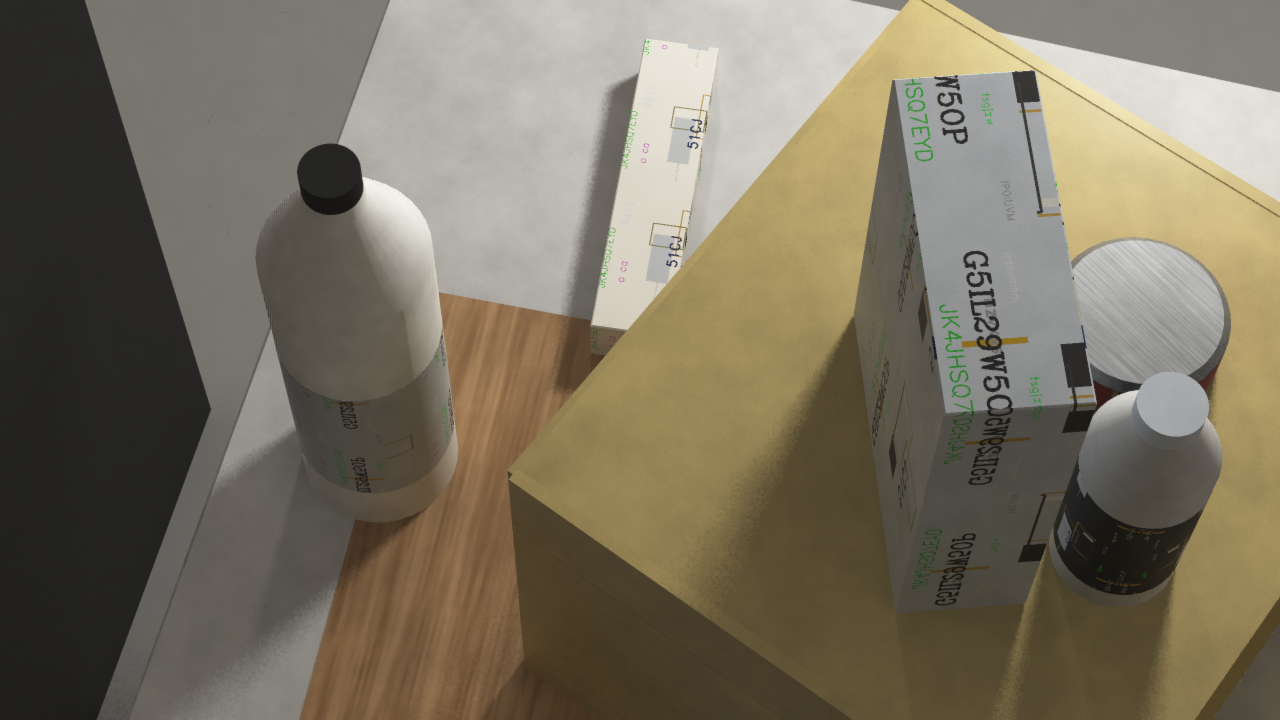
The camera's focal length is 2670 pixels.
Input: Estimate the camera's range to the can at (1148, 314). Tell me briefly.
Output: 1.26 metres.
Input: Distance of the box at (654, 184) from the lens? Tell me briefly.
Output: It's about 1.57 metres away.
Input: Which of the point at (796, 566) and the point at (1032, 399) is at the greater distance from the camera? Tell me briefly.
Output: That's the point at (796, 566).
